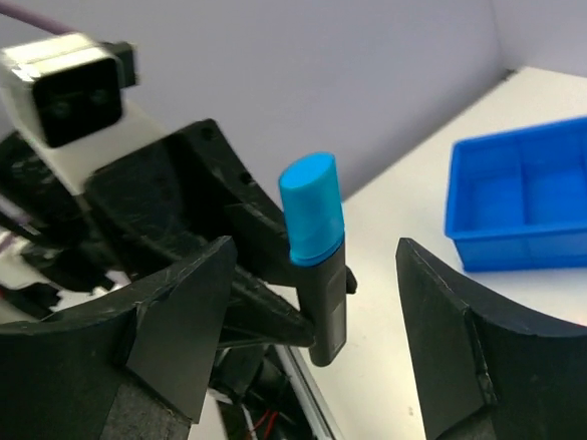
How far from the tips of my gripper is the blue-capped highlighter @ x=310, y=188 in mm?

About 28 mm.

